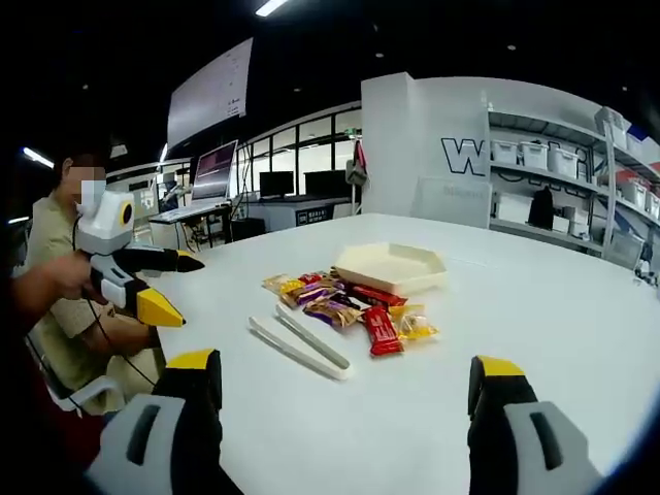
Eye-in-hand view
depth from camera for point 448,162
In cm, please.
It's about 226 centimeters away.

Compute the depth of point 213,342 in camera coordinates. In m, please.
The depth is 0.22 meters.

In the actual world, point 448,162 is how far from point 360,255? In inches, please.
Close to 98 inches.

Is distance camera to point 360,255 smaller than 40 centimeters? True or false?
false

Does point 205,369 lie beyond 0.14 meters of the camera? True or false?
false

